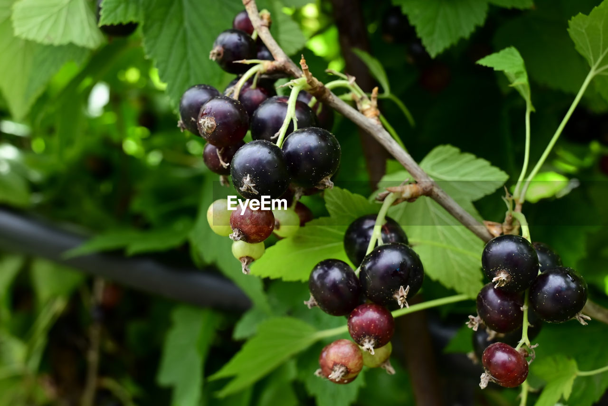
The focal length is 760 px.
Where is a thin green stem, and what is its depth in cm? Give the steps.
Position in the image: (556, 134)
Edge pixels: (518, 201), (594, 66)
Size in pixels = sqrt((594 - 518)**2 + (201 - 66)**2) = 155 px
True size ~ 3.2 cm
Distance from the camera = focal length * true size / size in pixels = 760 * 3.2 / 155 = 15.7 cm
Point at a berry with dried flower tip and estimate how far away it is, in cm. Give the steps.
Position in the image: (391, 275)
Edge pixels: (369, 299), (413, 250)
Size in pixels = sqrt((413 - 369)**2 + (299 - 250)**2) = 66 px
True size ~ 1.2 cm
Distance from the camera = focal length * true size / size in pixels = 760 * 1.2 / 66 = 13.8 cm
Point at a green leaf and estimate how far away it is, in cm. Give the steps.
Position in the image: (266, 353)
Edge pixels: (219, 392), (306, 323)
Size in pixels = sqrt((306 - 219)**2 + (392 - 323)**2) = 111 px
True size ~ 2.8 cm
Distance from the camera = focal length * true size / size in pixels = 760 * 2.8 / 111 = 19.2 cm
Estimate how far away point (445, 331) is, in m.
0.215
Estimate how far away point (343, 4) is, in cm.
22.0
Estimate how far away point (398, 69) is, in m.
0.251
